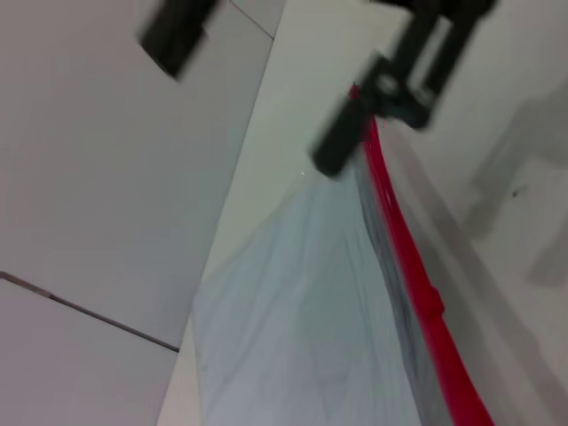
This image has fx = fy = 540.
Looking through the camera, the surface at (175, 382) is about four hundred twenty-two millimetres away.
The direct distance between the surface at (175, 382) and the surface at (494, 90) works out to three hundred six millimetres.
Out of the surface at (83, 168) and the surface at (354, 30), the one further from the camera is the surface at (354, 30).
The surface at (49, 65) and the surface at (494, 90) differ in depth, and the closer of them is the surface at (494, 90).
